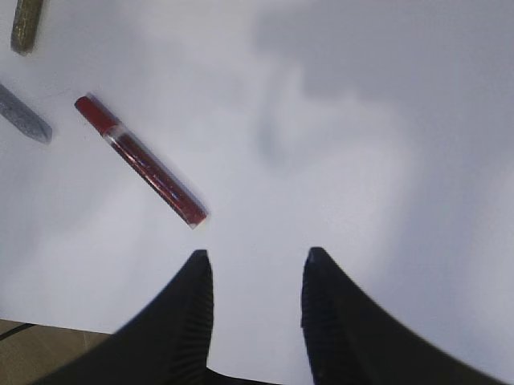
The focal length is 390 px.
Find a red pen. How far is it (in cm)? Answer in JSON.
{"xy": [140, 160], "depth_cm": 29.5}
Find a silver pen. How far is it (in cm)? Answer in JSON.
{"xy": [25, 116], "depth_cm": 32.3}
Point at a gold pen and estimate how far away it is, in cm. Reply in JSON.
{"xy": [26, 25], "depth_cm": 30.1}
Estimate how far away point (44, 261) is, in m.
0.360
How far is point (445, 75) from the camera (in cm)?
23.2
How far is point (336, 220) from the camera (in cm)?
27.1
